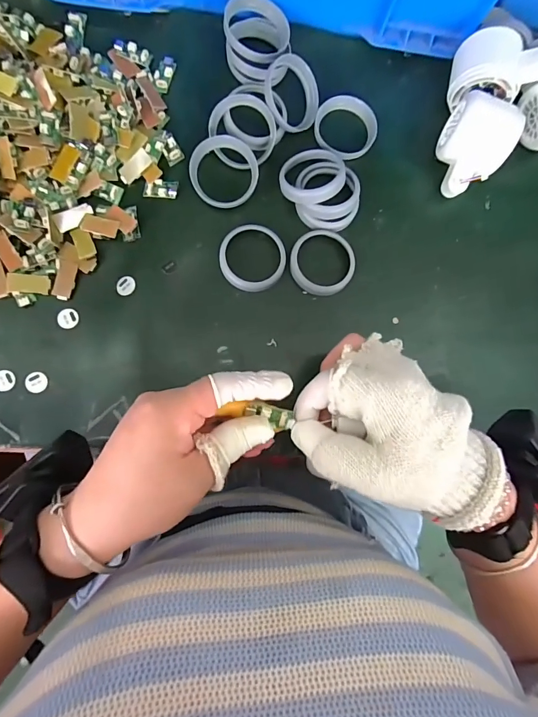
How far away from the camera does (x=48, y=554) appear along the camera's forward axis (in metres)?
0.21

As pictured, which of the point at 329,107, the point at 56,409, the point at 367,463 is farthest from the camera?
the point at 329,107

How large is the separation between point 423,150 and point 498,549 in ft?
1.16

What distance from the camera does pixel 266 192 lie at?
357mm

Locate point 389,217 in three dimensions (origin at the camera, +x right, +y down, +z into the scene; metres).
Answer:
(0.116, -0.135, 0.373)

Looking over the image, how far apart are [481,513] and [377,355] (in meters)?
0.11

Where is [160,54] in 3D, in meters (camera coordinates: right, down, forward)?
(-0.101, -0.284, 0.364)

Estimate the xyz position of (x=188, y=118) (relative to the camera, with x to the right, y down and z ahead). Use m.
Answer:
(-0.074, -0.220, 0.357)

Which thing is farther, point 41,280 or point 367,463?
point 41,280

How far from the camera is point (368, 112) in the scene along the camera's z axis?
0.37 meters

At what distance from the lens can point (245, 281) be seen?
1.129 ft

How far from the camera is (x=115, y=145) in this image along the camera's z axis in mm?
341

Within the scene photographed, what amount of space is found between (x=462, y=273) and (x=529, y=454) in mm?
184

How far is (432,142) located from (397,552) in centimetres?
45.7

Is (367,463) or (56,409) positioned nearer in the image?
(367,463)

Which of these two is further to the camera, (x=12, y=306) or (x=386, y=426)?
(x=12, y=306)

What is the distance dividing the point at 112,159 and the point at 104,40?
4.94 inches

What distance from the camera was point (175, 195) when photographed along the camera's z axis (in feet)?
1.12

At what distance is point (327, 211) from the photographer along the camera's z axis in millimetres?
347

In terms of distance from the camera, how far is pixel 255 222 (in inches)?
13.93

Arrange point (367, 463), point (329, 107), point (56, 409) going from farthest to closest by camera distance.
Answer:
point (329, 107) → point (56, 409) → point (367, 463)

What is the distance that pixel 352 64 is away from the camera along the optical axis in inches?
15.21

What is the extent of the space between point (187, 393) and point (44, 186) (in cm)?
24.5
